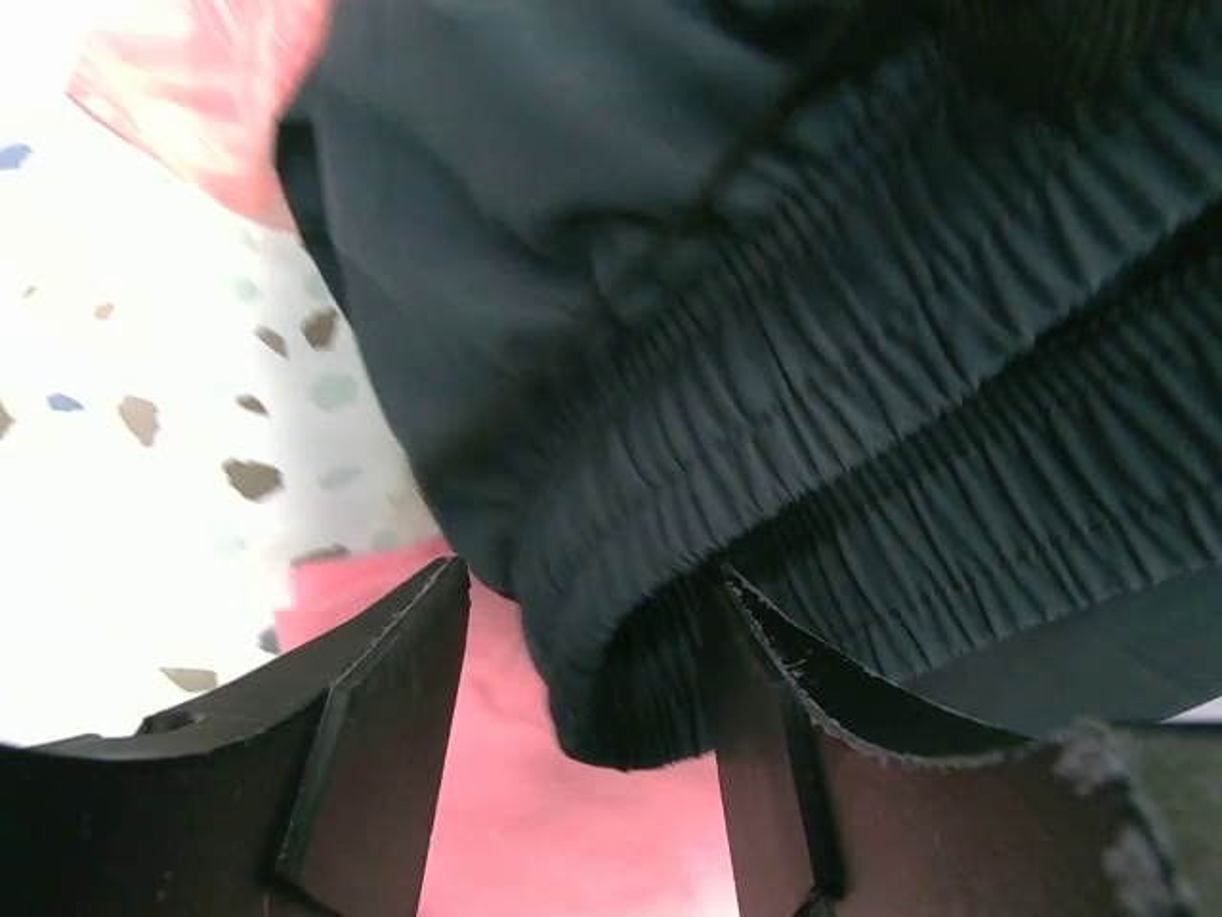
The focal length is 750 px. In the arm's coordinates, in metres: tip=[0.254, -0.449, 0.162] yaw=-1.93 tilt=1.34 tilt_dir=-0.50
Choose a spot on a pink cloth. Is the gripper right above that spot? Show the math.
Pink cloth: at (541, 831)
Spot straight below the gripper: (380, 692)
Gap right in the picture ≈ 0.060 m
Gap up in the picture ≈ -0.044 m
Picture right, in the arm's axes = (cos(yaw), sin(yaw)) = (cos(-1.93), sin(-1.93)) = (-0.352, -0.936)
Picture up, in the arm's axes = (-sin(yaw), cos(yaw)) = (0.936, -0.352)
Move = gap right · picture right + gap up · picture up = 0.060 · (-0.352, -0.936) + (-0.044) · (0.936, -0.352) = (-0.062, -0.041) m
New position = tip + move = (0.254, -0.449) + (-0.062, -0.041) = (0.192, -0.490) m
Length of the move = √((-0.062)² + (-0.041)²) = 0.074 m
Lined up (within 0.02 m)? 0.074 ≥ 0.02, so no
